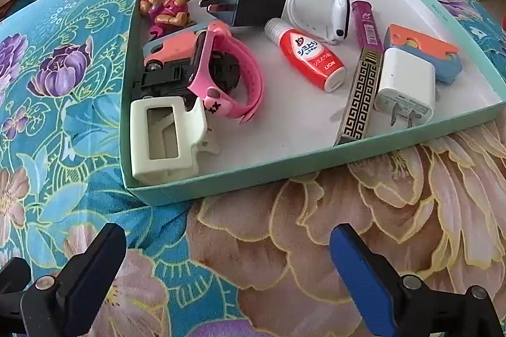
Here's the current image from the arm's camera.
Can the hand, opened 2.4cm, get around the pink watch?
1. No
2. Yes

1. No

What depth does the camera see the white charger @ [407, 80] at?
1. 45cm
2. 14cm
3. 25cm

2. 14cm

